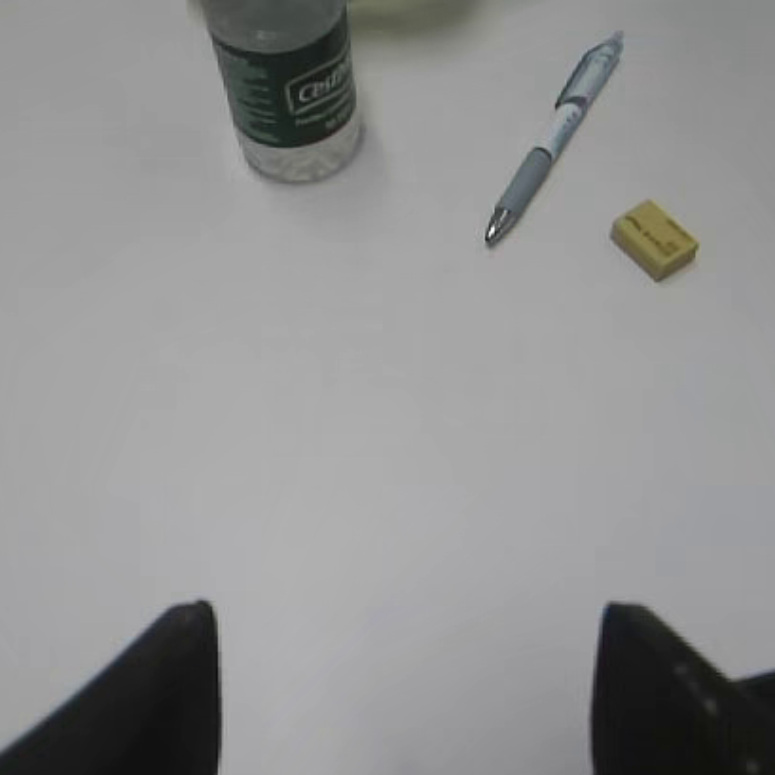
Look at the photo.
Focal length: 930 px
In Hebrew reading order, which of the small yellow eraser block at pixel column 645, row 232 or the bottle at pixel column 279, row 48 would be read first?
The small yellow eraser block
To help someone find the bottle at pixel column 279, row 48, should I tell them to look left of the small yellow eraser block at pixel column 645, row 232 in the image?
Yes
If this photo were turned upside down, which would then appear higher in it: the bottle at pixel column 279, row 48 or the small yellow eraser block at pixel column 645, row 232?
The small yellow eraser block
